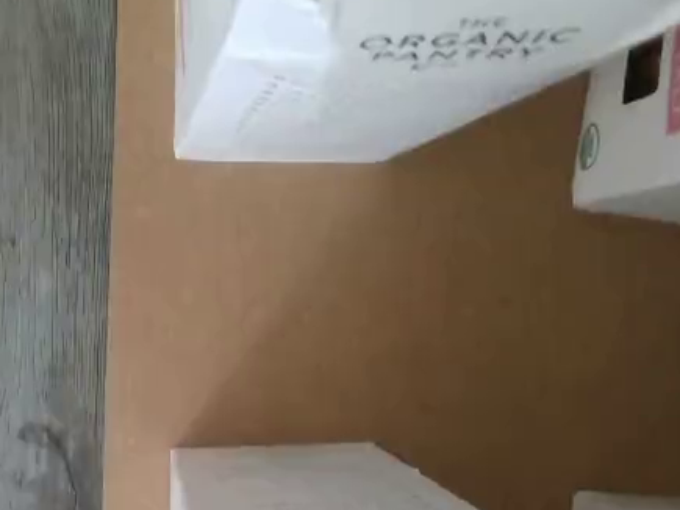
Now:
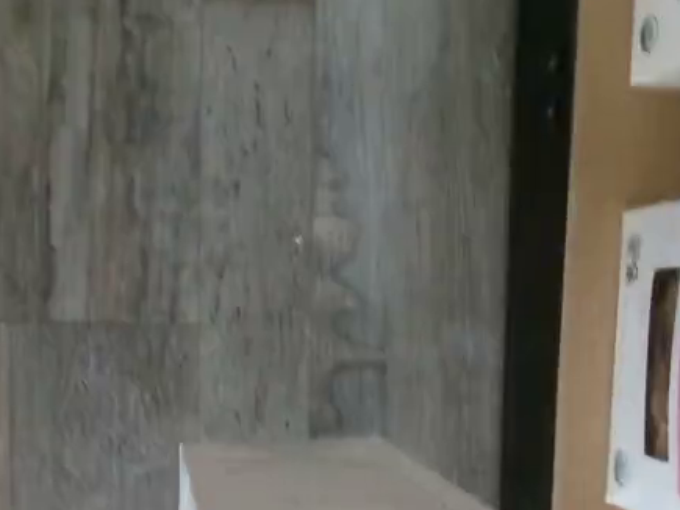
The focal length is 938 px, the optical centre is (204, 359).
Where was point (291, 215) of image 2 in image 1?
out of view
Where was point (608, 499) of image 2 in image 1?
[179, 152]
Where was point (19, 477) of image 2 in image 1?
out of view
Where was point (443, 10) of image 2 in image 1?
out of view
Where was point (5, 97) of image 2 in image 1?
out of view
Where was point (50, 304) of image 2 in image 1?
out of view
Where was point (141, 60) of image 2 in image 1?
out of view
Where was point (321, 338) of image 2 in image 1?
out of view
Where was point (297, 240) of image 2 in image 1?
out of view
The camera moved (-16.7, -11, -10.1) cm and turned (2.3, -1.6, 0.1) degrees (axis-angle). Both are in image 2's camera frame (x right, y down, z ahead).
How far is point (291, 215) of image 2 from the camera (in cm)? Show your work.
In image 1: out of view, so can't triangulate
Depth ≈ 45.0 cm
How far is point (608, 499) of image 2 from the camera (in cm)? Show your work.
In image 1: (179, 152)
Lens distortion: small
With the camera's turn undone = (179, 152) rotated by (-2.3, 1.6, -0.1) degrees = (205, 191)
Parallax in x = 205 − 608 = -403 px
Pixels from centre = 205 − 204 = 1 px
Depth = (focal length × move right − pixels from centre × move ahead) / parallax = (938 × (-16.7) − 1 × (-10.1)) / (-403) = (-15664.6 − (-10.1)) / (-403) = -15654.5 / (-403) = 38.8 cm
